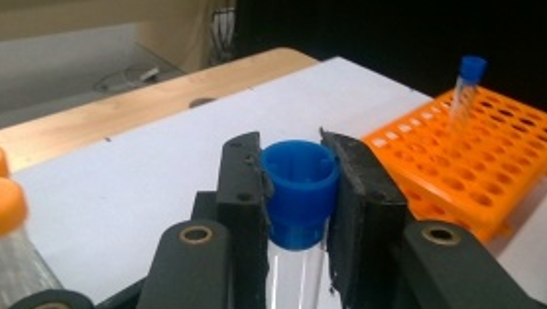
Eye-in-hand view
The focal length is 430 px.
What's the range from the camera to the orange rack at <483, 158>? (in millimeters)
The depth is 386mm.
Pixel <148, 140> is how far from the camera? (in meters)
0.409m, roughly.
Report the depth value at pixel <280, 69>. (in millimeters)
643mm, roughly.
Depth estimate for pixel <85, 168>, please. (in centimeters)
Its depth is about 35.9cm.
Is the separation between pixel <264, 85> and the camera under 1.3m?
yes
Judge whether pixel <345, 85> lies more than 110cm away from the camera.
no
